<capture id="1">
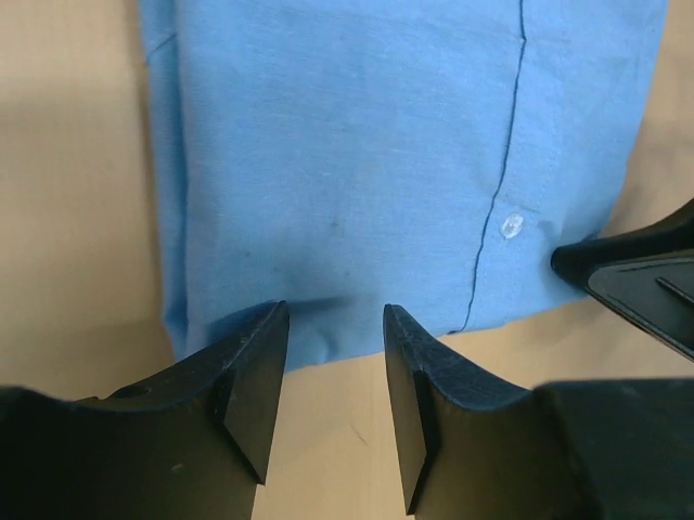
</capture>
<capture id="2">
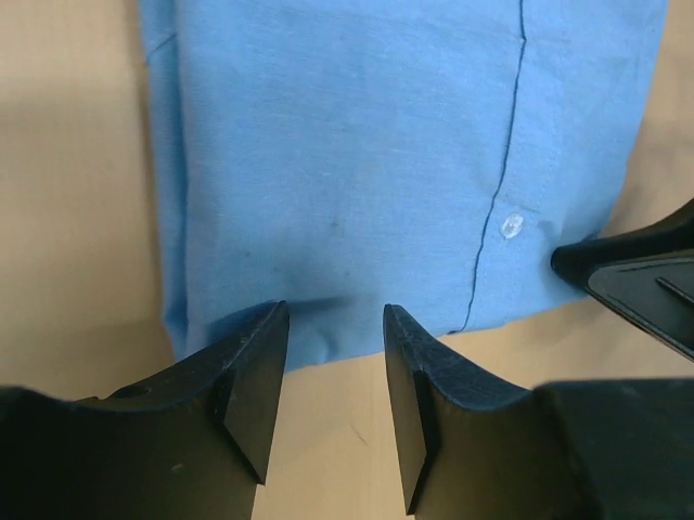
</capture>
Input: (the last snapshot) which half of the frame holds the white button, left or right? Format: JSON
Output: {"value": "right"}
